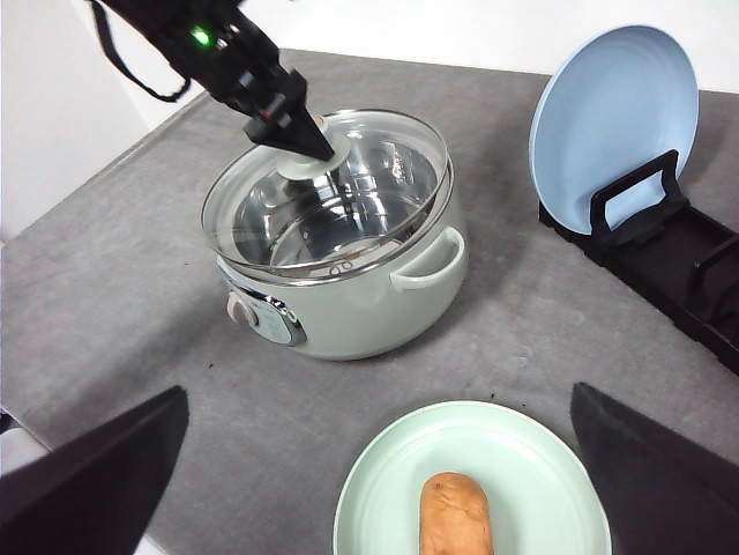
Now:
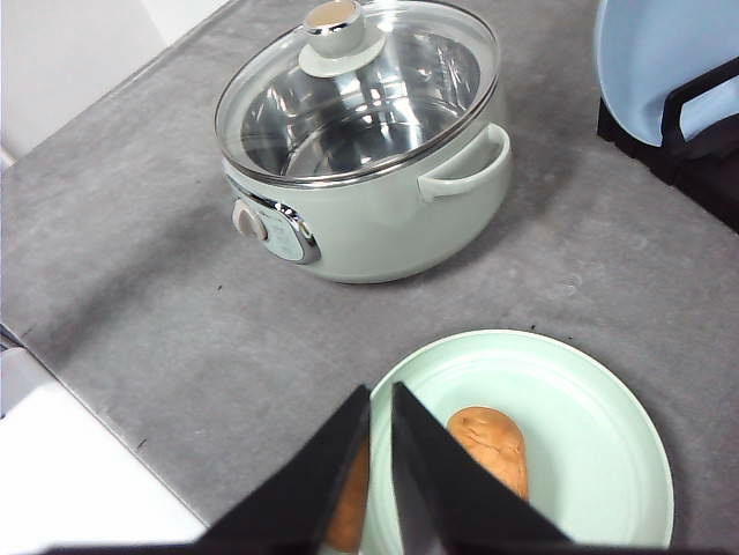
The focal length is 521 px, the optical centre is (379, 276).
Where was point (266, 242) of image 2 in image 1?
[256, 327]
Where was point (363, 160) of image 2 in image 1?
[339, 245]
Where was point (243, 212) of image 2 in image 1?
[236, 303]
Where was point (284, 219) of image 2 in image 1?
[274, 309]
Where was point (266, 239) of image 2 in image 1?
[256, 325]
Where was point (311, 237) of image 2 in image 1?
[296, 321]
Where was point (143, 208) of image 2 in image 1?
[134, 290]
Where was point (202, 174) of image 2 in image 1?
[190, 256]
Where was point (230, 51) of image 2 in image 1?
[211, 137]
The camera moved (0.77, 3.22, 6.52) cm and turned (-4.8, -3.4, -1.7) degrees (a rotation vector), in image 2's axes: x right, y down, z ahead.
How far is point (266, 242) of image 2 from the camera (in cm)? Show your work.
Same point in image 1: (256, 327)
Lens distortion: small
Corrected for the turn = (256, 327) rotated by (4.8, 3.4, 1.7) degrees = (288, 280)
Shift in y = 280 − 242 = 38 px
Pixels from centre = 280 − 276 = 4 px
Depth = (focal length × move down − pixels from centre × move ahead) / shift = (521 × 3.22 − 4 × 6.52) / 38 = (1677.62 − 26.08) / 38 = 1651.54 / 38 = 43.5 cm
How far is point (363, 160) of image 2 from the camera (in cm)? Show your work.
Same point in image 1: (339, 245)
Lens distortion: small
Corrected for the turn = (339, 245) rotated by (4.8, 3.4, 1.7) degrees = (371, 200)
Shift in y = 200 − 160 = 40 px
Pixels from centre = 200 − 276 = -76 px
Depth = (focal length × move down − pixels from centre × move ahead) / shift = (521 × 3.22 − (-76) × 6.52) / 40 = (1677.62 − (-495.52)) / 40 = 2173.14 / 40 = 54.3 cm
